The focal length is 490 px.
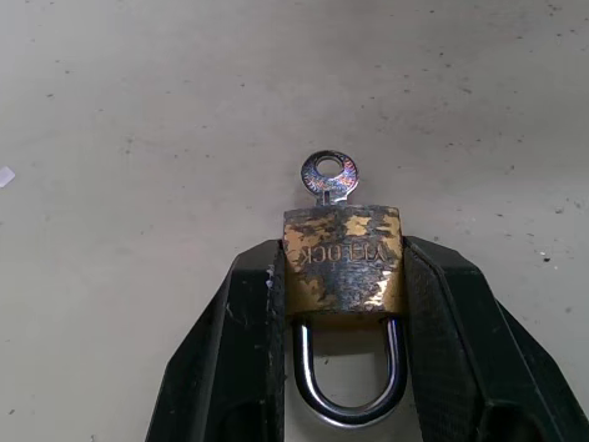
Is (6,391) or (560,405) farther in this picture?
(6,391)

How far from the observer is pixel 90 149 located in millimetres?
124

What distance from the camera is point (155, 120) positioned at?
0.127 meters

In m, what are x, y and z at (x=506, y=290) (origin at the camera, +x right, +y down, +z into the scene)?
(0.044, 0.014, 0.102)

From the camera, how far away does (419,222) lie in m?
0.110

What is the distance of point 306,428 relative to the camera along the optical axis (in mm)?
93

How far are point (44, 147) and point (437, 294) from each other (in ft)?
0.342

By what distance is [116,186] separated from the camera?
11.9cm

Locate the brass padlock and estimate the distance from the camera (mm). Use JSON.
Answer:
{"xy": [343, 261], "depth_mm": 92}

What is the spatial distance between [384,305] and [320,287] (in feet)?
0.039

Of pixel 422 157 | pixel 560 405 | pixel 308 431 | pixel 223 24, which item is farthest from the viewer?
pixel 223 24

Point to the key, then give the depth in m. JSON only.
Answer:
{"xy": [328, 177], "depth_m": 0.108}

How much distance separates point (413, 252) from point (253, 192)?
0.042m

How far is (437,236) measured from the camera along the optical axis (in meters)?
0.108

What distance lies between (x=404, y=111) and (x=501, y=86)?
0.026 m

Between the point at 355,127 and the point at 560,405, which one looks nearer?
the point at 560,405

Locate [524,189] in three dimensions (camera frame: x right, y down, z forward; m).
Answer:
(0.052, -0.007, 0.111)

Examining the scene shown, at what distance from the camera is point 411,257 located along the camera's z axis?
3.51 inches

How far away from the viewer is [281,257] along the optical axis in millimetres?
92
